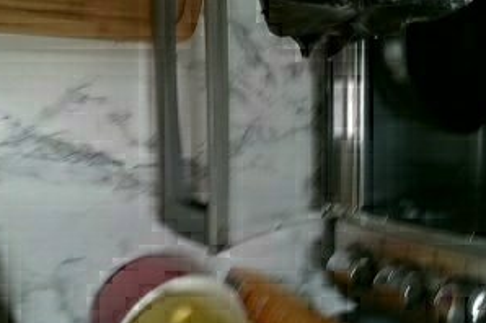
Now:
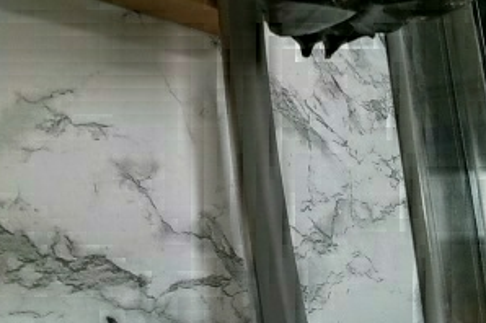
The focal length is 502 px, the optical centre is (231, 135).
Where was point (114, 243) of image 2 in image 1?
[108, 147]
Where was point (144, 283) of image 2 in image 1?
[121, 164]
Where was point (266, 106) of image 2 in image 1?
[172, 92]
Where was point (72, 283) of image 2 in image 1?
[89, 162]
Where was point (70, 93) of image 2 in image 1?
[87, 86]
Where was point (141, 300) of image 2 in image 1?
[118, 171]
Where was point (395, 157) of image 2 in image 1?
[303, 100]
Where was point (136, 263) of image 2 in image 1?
[118, 156]
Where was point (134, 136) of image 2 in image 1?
[118, 101]
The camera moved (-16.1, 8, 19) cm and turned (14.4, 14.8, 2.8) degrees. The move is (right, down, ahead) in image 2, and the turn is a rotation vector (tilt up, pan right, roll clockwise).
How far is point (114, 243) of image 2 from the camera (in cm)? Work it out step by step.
In image 1: (108, 147)
Lens distortion: small
With the camera's turn undone = (108, 147) rotated by (-14.4, -14.8, -2.8) degrees = (-48, 297)
Shift in x = -48 - 114 = -162 px
Pixels from centre = -48 - 231 = -279 px
Depth = (focal length * move right - pixels from centre * move ahead) / shift = (502 * (-16.1) - (-279) * 19) / (-162) = (-8082.2 - (-5301)) / (-162) = -2781.2 / (-162) = 17.2 cm
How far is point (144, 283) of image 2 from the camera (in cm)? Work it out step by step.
In image 1: (121, 164)
Lens distortion: small
With the camera's turn undone = (121, 164) rotated by (-14.4, -14.8, -2.8) degrees = (-32, 316)
Shift in x = -32 - 144 = -176 px
Pixels from centre = -32 - 231 = -263 px
Depth = (focal length * move right - pixels from centre * move ahead) / shift = (502 * (-16.1) - (-263) * 19) / (-176) = (-8082.2 - (-4997)) / (-176) = -3085.2 / (-176) = 17.5 cm
